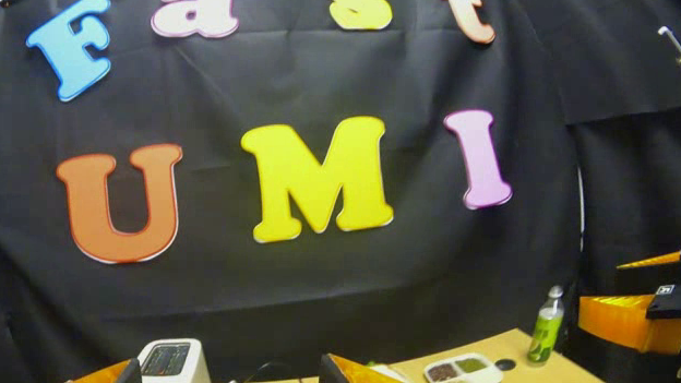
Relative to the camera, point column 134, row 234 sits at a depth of 0.639 metres.
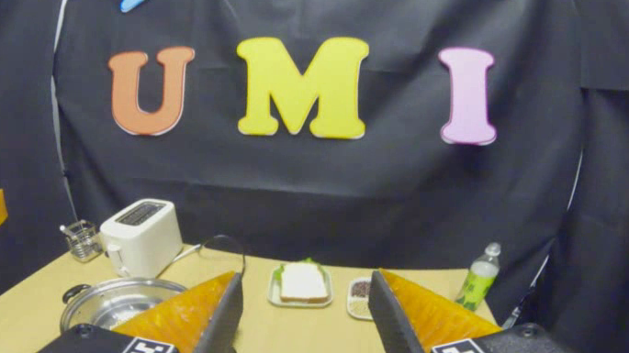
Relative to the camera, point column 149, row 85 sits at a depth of 0.722 metres.
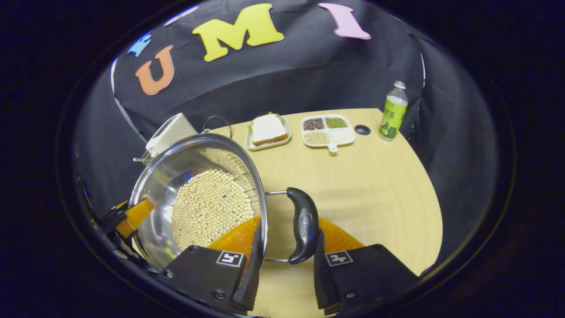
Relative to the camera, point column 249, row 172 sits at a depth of 0.145 metres.
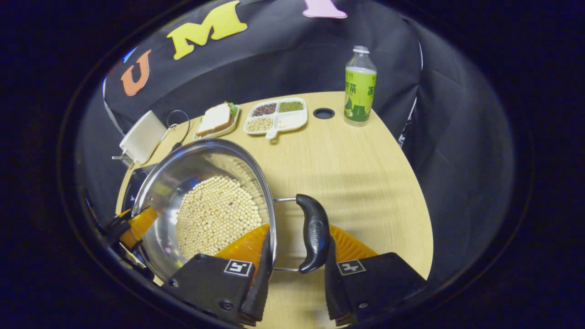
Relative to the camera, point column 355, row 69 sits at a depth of 0.197 metres.
